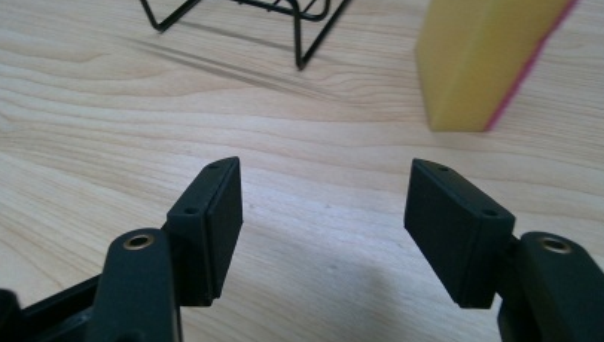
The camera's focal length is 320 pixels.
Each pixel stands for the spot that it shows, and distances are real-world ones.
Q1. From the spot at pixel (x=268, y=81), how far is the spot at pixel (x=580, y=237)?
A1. 16.5 centimetres

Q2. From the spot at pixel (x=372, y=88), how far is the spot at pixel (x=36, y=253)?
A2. 17.9 centimetres

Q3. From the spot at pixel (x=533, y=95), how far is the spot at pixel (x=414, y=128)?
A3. 7.2 centimetres

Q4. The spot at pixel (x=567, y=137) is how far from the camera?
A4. 15.9 centimetres

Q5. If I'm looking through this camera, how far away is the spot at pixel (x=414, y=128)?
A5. 16.5 centimetres

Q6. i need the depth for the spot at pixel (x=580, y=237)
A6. 13.1 centimetres

